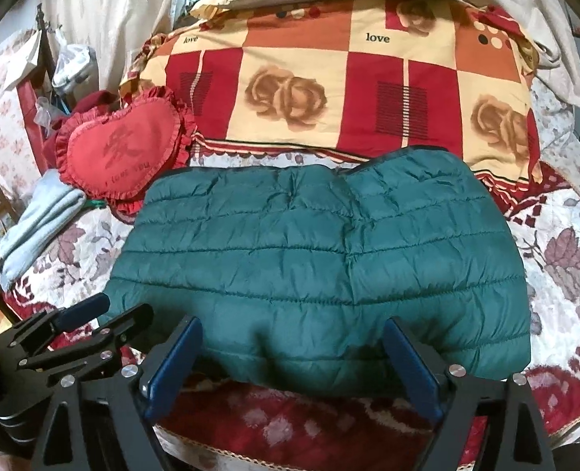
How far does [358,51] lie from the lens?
444 mm

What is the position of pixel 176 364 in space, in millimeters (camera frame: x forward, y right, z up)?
(79, -44, -49)

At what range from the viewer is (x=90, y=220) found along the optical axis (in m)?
0.50

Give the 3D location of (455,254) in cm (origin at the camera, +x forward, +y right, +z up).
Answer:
(16.4, 13.2, -1.3)

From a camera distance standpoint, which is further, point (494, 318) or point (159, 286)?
point (159, 286)

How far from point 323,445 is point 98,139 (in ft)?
2.68

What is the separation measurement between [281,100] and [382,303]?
20.61 inches

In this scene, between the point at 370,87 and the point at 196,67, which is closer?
the point at 370,87

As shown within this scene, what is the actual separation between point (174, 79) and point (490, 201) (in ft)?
2.60

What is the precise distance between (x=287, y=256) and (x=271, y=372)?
0.09 m

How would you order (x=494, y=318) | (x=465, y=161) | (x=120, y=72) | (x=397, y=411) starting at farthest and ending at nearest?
(x=120, y=72) → (x=465, y=161) → (x=397, y=411) → (x=494, y=318)

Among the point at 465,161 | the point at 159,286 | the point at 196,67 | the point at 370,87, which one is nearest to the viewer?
the point at 159,286

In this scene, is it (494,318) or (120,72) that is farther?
(120,72)

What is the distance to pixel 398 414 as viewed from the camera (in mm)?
155

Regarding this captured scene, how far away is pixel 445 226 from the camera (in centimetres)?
18.4

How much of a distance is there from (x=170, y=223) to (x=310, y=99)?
42.5 cm

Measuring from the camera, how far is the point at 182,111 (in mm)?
622

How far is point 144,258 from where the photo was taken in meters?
0.25

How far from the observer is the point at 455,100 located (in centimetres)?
41.3

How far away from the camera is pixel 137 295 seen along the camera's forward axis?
0.22 metres

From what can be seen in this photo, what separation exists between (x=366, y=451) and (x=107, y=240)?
66.0 cm

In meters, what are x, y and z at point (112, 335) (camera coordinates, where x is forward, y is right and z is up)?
(0.108, -0.103, -0.056)

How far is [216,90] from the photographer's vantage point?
555mm
